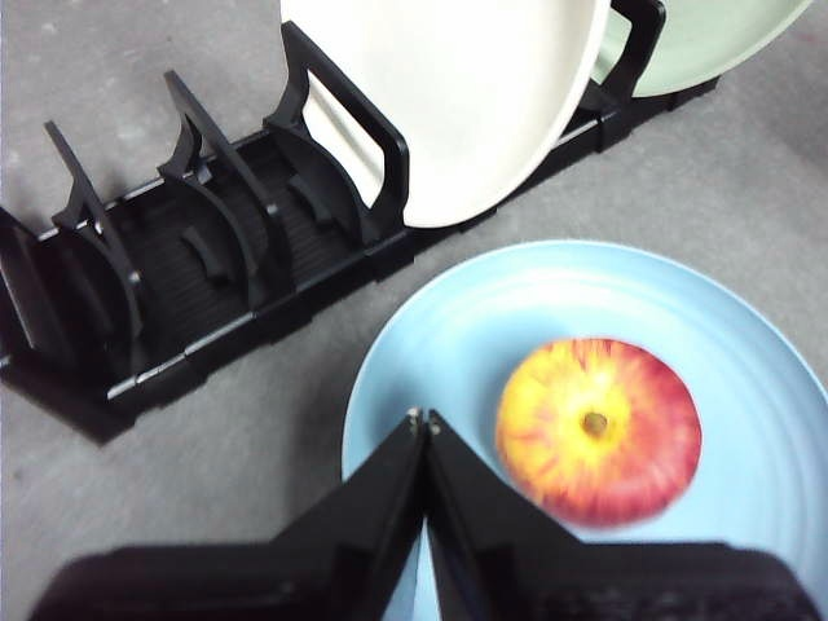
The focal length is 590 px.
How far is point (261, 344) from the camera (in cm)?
28.9
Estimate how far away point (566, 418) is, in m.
0.222
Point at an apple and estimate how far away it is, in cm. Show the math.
Position in the image: (599, 427)
Opposite edges: (496, 432), (700, 432)
Apparent size = 700 - 496 = 204 px
Physical size: about 7.6 cm
Distance from the camera = focal length * physical size / apparent size = 590 * 7.6 / 204 = 22.0 cm
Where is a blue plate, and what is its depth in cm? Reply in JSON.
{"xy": [449, 348], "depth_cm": 27.8}
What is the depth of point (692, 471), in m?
0.218
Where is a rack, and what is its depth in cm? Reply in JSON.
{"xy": [214, 290], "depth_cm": 28.9}
